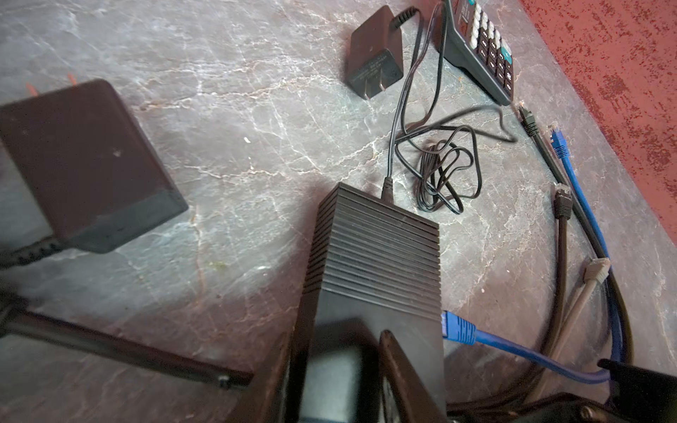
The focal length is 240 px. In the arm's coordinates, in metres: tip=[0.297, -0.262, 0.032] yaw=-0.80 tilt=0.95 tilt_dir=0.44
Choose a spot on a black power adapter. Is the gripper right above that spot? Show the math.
Black power adapter: at (78, 147)
Where the gripper would land: (333, 347)
Error right in the picture ≈ -0.096 m
Error up in the picture ≈ 0.061 m
Picture right, in the arm's axes = (cos(yaw), sin(yaw)) = (cos(-0.80), sin(-0.80)) = (0.697, -0.717)
Picture up, in the arm's axes = (-sin(yaw), cos(yaw)) = (0.717, 0.697)
Move = error right × picture right + error up × picture up = -0.096 × (0.697, -0.717) + 0.061 × (0.717, 0.697) = (-0.023, 0.111) m
Target = tip + move = (0.297, -0.262) + (-0.023, 0.111) = (0.274, -0.151) m
Length of the move = √((-0.023)² + 0.111²) = 0.113 m
Lined up (within 0.02 m)? 0.113 ≥ 0.02, so no
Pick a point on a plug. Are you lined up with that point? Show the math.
Plug: at (374, 71)
Where the gripper would land: (333, 347)
Error right in the picture ≈ 0.032 m
Error up in the picture ≈ 0.160 m
Picture right, in the arm's axes = (cos(yaw), sin(yaw)) = (cos(-0.80), sin(-0.80)) = (0.697, -0.717)
Picture up, in the arm's axes = (-sin(yaw), cos(yaw)) = (0.717, 0.697)
Move = error right × picture right + error up × picture up = 0.032 × (0.697, -0.717) + 0.160 × (0.717, 0.697) = (0.137, 0.089) m
Target = tip + move = (0.297, -0.262) + (0.137, 0.089) = (0.434, -0.173) m
Length of the move = √(0.137² + 0.089²) = 0.163 m
Lined up (within 0.02 m)? 0.163 ≥ 0.02, so no
